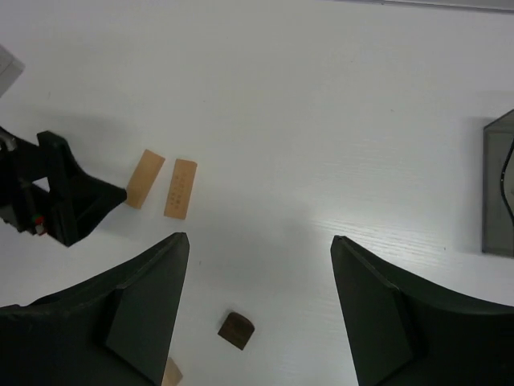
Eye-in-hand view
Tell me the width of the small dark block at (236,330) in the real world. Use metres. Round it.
About 0.03 metres.
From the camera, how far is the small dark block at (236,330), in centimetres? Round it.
Looks like 37 centimetres.
